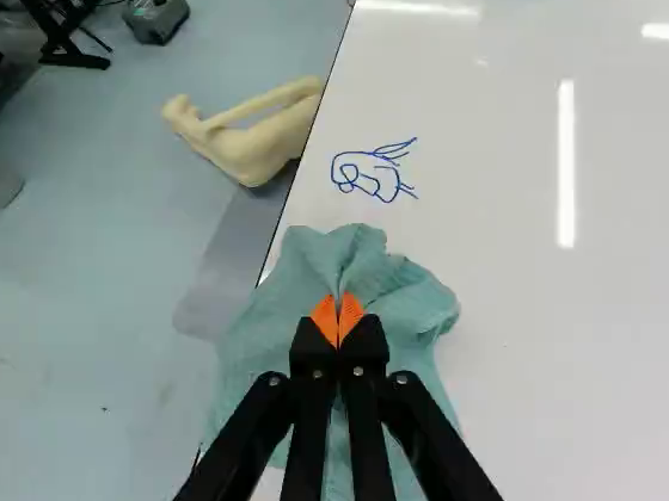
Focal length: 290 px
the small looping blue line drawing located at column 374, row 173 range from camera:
12.4 in
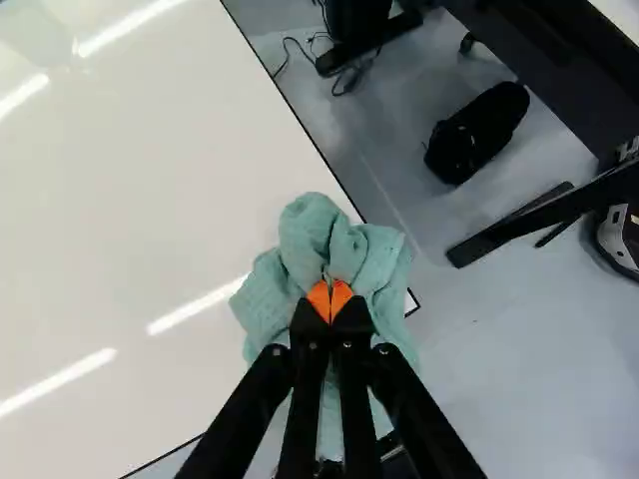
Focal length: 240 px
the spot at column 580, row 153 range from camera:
40.3 in
